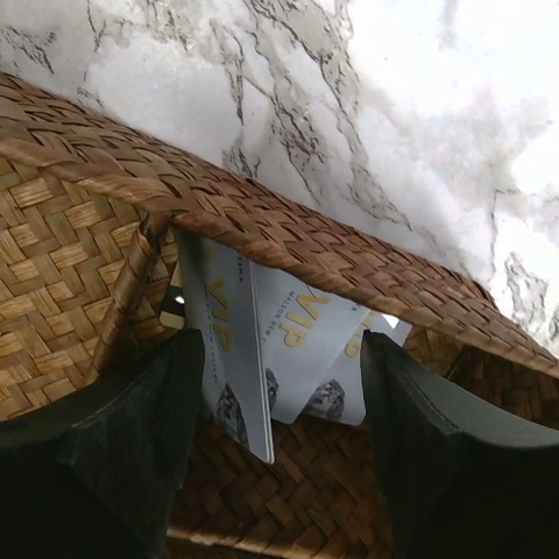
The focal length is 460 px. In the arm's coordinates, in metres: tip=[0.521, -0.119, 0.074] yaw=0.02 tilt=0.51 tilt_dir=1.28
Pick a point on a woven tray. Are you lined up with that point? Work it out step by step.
Woven tray: pixel (30, 233)
Going straight down, the gripper lands at: (269, 296)
Gap right in the picture ≈ -0.089 m
Gap up in the picture ≈ 0.028 m
Picture right, in the arm's axes = (cos(yaw), sin(yaw)) = (cos(0.02), sin(0.02)) = (1.000, 0.020)
Picture up, in the arm's axes = (-sin(yaw), cos(yaw)) = (-0.020, 1.000)
Move = gap right × picture right + gap up × picture up = -0.089 × (1.000, 0.020) + 0.028 × (-0.020, 1.000) = (-0.090, 0.026) m
New position = tip + move = (0.521, -0.119) + (-0.090, 0.026) = (0.431, -0.093) m
Distance to move = √((-0.090)² + 0.026²) = 0.094 m
Lined up (within 0.02 m)? 0.094 ≥ 0.02, so no
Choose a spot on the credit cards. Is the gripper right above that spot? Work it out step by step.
Credit cards: pixel (298, 338)
Going straight down, the gripper lands at: (269, 296)
Gap right in the picture ≈ 0.012 m
Gap up in the picture ≈ -0.019 m
Picture right, in the arm's axes = (cos(yaw), sin(yaw)) = (cos(0.02), sin(0.02)) = (1.000, 0.020)
Picture up, in the arm's axes = (-sin(yaw), cos(yaw)) = (-0.020, 1.000)
Move = gap right × picture right + gap up × picture up = 0.012 × (1.000, 0.020) + (-0.019) × (-0.020, 1.000) = (0.012, -0.019) m
New position = tip + move = (0.521, -0.119) + (0.012, -0.019) = (0.533, -0.138) m
Distance to move = √(0.012² + (-0.019)²) = 0.022 m
Lined up (within 0.02 m)? 0.022 ≥ 0.02, so no
